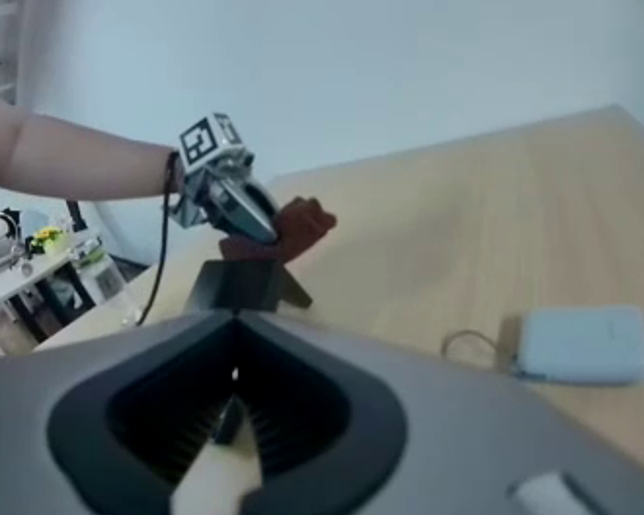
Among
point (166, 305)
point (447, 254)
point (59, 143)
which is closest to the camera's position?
point (59, 143)

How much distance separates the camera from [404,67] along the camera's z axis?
2.043 feet

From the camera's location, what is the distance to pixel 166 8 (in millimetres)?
725

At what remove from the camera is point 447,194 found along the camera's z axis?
510 mm

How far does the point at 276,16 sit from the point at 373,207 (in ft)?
1.981

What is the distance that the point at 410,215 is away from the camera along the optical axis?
1.649ft

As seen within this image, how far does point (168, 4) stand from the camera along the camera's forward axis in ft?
2.330

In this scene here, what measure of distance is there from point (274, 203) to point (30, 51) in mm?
3167

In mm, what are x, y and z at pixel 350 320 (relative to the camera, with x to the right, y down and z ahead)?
(34, 74, 364)

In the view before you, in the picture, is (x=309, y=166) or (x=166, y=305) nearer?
(x=166, y=305)

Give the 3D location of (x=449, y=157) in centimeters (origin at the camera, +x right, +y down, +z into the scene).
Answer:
(28.7, -20.3, 62.9)

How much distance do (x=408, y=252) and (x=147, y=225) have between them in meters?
2.026

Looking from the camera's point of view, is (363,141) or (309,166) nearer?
(363,141)

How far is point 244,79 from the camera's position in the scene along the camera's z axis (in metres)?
0.816

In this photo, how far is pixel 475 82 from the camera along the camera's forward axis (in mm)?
584

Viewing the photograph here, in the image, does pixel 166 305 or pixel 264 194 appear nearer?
pixel 264 194

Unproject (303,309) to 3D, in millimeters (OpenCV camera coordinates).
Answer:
(-23, 68, 404)

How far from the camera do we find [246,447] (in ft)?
0.858

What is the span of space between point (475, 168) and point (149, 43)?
125.4 centimetres

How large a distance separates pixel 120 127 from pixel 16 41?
2.108 metres

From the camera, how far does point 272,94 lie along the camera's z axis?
81.8 centimetres

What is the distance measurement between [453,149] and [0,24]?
387.0 cm

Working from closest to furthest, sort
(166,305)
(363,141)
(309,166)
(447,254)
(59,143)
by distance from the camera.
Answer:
(59,143) < (447,254) < (166,305) < (363,141) < (309,166)
